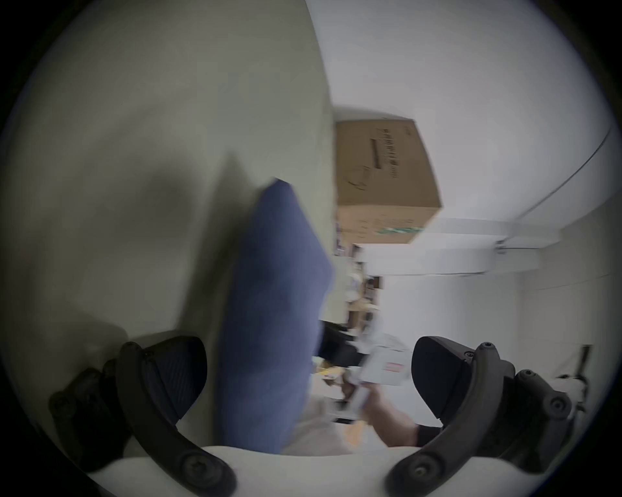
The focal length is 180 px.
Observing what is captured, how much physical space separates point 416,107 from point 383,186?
22.77 inches

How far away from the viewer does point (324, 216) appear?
1.574 feet

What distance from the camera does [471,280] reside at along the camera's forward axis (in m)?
2.614

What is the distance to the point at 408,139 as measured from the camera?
78.5 centimetres

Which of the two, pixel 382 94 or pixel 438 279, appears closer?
pixel 382 94

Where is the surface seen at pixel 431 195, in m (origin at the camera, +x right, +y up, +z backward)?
(0.532, 0.240, -0.685)

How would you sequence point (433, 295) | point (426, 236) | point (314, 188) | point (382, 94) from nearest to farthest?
point (314, 188) → point (382, 94) → point (426, 236) → point (433, 295)

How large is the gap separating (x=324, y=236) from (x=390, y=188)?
0.469 meters

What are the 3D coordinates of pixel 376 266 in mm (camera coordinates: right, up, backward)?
(1105, -295, -3012)

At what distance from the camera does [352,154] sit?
32.27 inches

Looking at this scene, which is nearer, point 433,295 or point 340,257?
point 340,257

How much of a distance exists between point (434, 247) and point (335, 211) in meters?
2.780

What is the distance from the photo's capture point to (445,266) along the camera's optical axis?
2.737m

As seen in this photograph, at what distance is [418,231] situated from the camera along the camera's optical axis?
37.20 inches

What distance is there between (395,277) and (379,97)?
2.806 meters

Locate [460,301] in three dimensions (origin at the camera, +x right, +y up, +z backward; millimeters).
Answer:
(2759, -967, -2585)

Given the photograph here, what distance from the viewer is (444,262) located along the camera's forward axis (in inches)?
108.52

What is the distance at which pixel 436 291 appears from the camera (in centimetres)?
273.7

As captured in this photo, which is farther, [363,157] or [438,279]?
[438,279]

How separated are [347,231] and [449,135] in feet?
3.170

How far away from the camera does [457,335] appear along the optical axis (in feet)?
8.017

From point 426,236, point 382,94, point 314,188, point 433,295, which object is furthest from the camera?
point 433,295

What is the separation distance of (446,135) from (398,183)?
67.4 centimetres
